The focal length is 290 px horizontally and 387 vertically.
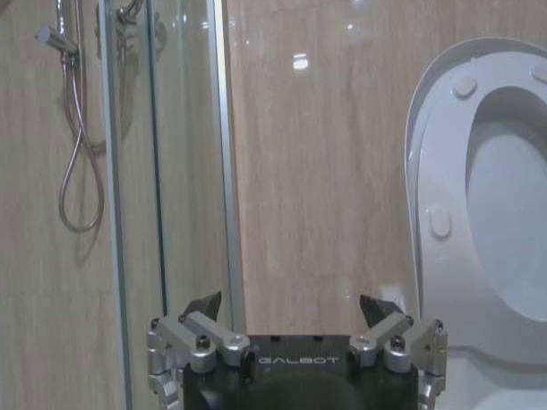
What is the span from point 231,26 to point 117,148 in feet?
1.895

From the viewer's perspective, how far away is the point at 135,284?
450 millimetres

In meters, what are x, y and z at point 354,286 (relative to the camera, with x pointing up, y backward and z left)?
(-0.177, -0.844, -0.236)

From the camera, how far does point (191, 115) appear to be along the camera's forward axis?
0.695 metres

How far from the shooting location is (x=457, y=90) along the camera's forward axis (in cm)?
54.6

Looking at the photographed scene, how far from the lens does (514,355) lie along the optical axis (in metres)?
0.449

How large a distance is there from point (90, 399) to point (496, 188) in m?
1.164

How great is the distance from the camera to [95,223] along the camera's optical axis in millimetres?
929

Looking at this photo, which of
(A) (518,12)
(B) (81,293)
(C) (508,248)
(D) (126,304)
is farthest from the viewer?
(B) (81,293)

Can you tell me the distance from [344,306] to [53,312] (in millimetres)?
926

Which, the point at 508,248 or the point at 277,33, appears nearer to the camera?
the point at 508,248

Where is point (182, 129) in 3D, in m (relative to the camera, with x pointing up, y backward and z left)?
(0.121, -0.632, 0.196)

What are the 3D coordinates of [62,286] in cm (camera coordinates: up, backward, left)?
(-19.7, -95.3, 68.4)

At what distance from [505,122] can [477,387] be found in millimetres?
378

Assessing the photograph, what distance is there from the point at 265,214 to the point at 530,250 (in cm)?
61.5

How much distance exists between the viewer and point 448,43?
826 millimetres

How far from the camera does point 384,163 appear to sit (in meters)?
0.848

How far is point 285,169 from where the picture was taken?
0.883 metres

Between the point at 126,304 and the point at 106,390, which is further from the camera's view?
the point at 106,390

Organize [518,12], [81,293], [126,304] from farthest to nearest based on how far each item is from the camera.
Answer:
[81,293], [518,12], [126,304]

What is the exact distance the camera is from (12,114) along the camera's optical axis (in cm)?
101.8

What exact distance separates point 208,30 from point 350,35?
42.8cm

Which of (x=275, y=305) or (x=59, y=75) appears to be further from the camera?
(x=59, y=75)
